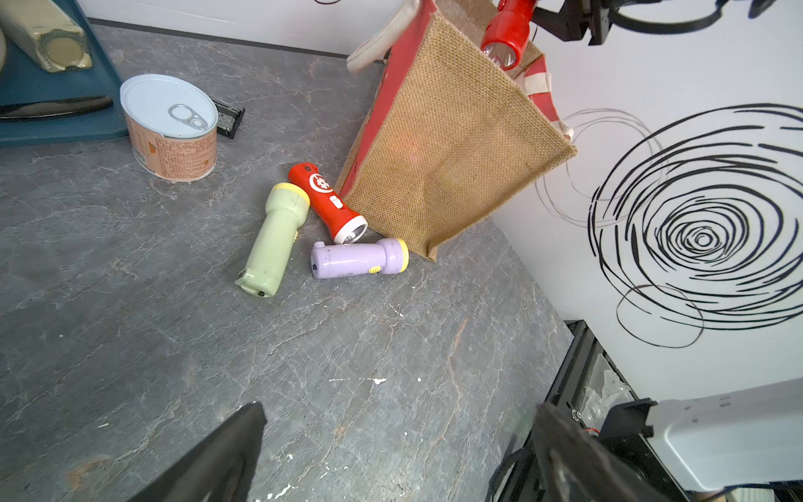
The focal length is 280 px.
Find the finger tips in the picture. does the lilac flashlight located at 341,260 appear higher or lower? higher
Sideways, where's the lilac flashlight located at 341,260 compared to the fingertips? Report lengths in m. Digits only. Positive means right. -0.066
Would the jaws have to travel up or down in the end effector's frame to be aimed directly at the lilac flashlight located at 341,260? down
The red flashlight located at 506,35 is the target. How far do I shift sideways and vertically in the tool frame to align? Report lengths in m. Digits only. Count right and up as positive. (0.113, 0.146)
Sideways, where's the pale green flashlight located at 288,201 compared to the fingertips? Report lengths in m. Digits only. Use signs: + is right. -0.123
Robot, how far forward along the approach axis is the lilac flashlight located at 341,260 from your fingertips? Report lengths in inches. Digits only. 8.9
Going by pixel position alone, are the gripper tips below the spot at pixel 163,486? no
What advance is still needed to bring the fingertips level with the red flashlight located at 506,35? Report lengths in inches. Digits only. 11.7
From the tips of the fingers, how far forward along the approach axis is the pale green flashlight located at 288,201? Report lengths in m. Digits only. 0.244
